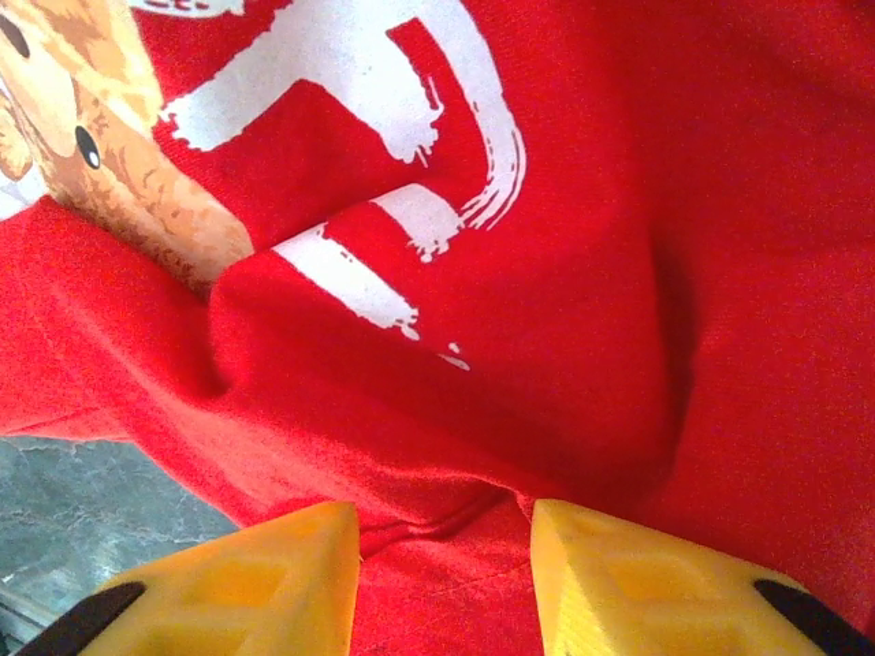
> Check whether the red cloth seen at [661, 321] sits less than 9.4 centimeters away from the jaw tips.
Yes
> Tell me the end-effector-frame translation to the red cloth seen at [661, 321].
3.3 centimeters right; 3.7 centimeters up; 0.6 centimeters forward
